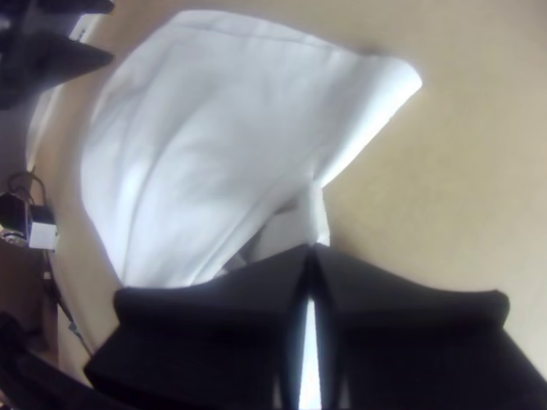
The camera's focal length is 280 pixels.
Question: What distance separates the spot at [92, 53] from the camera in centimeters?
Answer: about 15.8 centimeters

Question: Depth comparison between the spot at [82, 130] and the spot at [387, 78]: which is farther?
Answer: the spot at [82, 130]

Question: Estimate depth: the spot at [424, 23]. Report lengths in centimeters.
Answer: about 17.0 centimeters

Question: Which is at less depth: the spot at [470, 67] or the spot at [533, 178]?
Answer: the spot at [533, 178]

